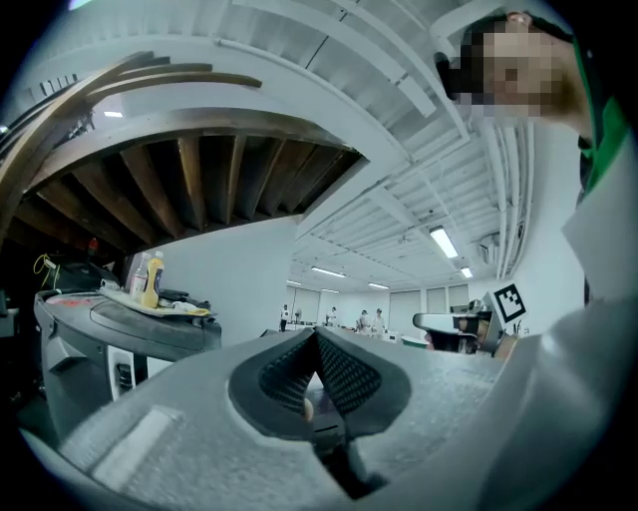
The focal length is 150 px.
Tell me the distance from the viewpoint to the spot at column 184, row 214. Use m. 1.066
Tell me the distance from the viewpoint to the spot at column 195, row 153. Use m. 0.621
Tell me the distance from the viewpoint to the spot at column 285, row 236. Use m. 2.026
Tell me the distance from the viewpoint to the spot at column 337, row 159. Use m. 1.168
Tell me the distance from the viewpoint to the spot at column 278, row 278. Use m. 1.884
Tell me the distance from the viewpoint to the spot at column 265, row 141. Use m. 0.775
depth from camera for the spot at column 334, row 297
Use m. 5.481
